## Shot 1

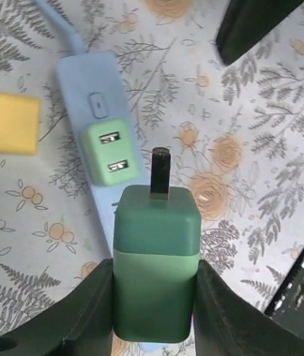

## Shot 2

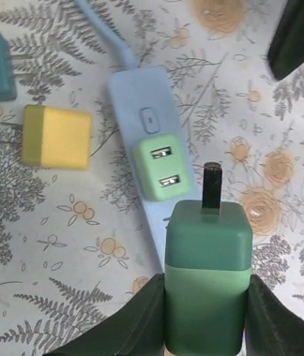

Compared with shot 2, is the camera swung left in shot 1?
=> no
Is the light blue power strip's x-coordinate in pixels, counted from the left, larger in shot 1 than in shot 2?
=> no
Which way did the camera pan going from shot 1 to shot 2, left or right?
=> left
